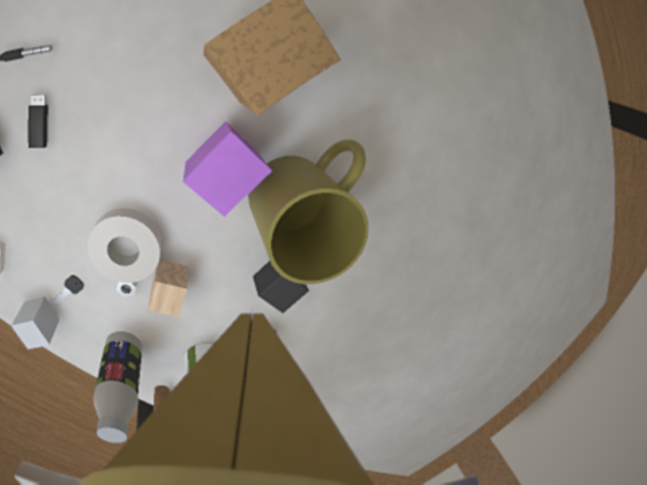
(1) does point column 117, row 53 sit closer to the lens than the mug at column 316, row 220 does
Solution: Yes.
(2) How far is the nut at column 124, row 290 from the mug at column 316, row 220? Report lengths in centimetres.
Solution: Roughly 21.2 centimetres.
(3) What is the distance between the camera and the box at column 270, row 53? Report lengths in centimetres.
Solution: Roughly 17.1 centimetres.
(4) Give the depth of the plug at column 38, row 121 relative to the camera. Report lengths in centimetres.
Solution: Roughly 19.7 centimetres.
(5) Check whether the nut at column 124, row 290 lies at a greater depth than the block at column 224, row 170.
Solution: Yes.
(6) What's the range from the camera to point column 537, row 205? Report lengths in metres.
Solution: Roughly 0.470 metres.
